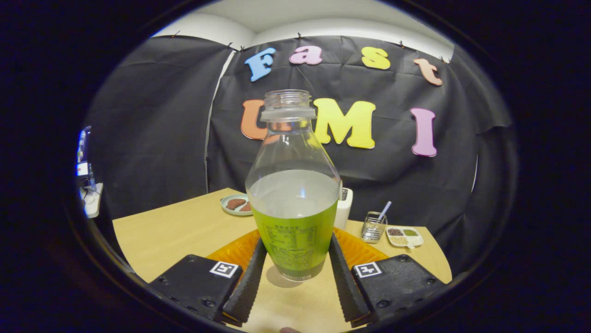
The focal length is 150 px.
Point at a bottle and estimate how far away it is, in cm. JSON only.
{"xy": [292, 184], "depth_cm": 8.3}
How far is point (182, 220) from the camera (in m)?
0.402
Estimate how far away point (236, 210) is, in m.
0.572
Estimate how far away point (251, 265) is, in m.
0.076
